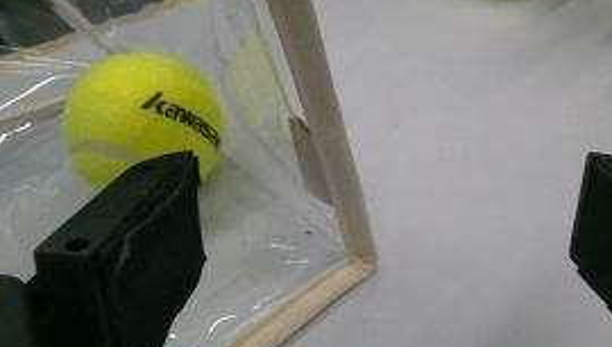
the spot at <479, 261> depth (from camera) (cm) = 17.9
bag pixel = <311, 98>
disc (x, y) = Can't see any disc.
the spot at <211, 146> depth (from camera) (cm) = 22.2
